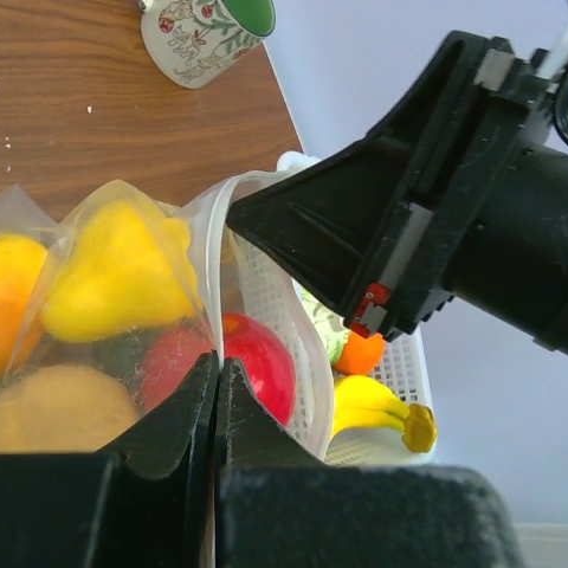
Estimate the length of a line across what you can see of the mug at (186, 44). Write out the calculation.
True size ≈ 12.3 cm
Opposite edges: (144, 44), (257, 44)
Size in the image = 257 − 144 = 113 px
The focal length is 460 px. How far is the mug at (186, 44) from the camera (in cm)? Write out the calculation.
Distance from the camera = focal length × true size ÷ size in the image = 460 × 12.3 ÷ 113 = 50.1 cm
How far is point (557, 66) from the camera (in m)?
0.136
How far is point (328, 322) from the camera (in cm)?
51.2
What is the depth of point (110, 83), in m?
0.456
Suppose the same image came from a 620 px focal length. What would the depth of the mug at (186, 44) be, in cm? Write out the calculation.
Distance from the camera = focal length × true size ÷ size in the image = 620 × 12.3 ÷ 113 = 67.5 cm
